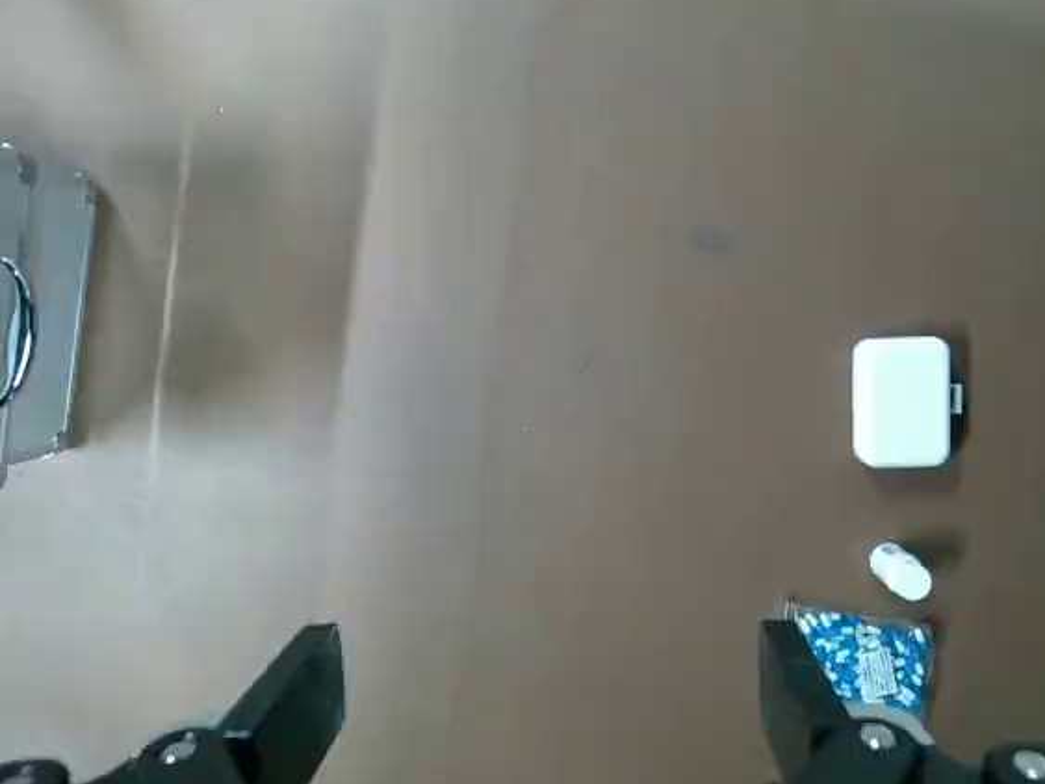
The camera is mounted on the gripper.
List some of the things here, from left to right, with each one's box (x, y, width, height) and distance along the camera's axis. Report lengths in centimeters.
- gray metal case: [0, 141, 97, 340], 57.7 cm
- blue patterned packet: [785, 604, 149, 115], 63.3 cm
- white square box: [852, 336, 108, 132], 59.4 cm
- small white bottle: [869, 542, 63, 60], 60.3 cm

